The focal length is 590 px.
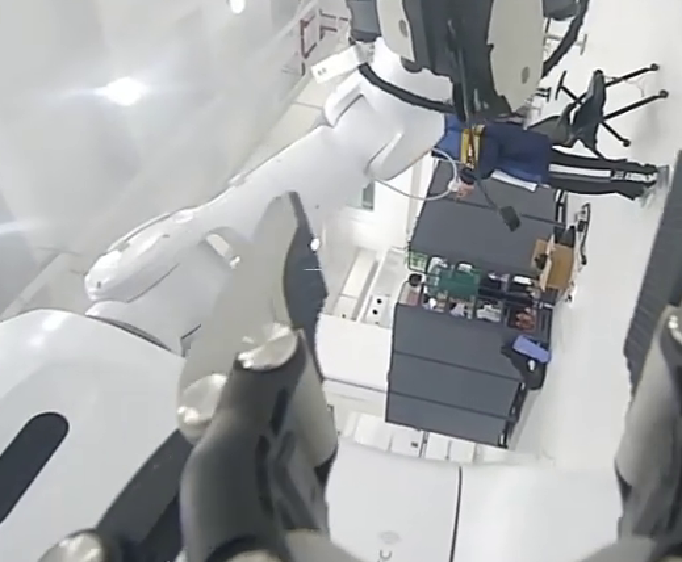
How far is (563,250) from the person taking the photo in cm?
449.0

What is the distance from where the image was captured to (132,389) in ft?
1.52

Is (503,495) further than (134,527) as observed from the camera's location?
Yes

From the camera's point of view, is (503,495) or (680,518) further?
(503,495)

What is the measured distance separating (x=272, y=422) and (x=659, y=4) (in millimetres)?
4048

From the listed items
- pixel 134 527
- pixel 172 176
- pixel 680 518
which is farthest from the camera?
pixel 172 176

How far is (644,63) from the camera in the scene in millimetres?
3296

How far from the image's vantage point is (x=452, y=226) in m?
4.83

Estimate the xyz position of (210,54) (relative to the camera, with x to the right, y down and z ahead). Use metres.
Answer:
(-1.368, -2.527, 6.565)

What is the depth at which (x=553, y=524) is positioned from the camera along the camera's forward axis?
0.37m

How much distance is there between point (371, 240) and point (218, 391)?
687.1 cm

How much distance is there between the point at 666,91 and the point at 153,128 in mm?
5028

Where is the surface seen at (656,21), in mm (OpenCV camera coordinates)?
(1971, -1628, 3151)

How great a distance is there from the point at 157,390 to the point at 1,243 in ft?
18.41

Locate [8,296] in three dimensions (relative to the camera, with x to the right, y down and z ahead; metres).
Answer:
(-2.645, 0.035, 5.711)

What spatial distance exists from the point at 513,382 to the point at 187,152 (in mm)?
4224

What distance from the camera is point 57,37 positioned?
5.10 metres

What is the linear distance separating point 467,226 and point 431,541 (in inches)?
179.53

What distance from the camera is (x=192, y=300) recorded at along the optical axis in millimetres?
593

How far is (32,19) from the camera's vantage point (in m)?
4.91

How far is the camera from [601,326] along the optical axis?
11.576ft

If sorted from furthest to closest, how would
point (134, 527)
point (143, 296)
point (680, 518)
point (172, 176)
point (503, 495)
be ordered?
point (172, 176)
point (143, 296)
point (503, 495)
point (134, 527)
point (680, 518)
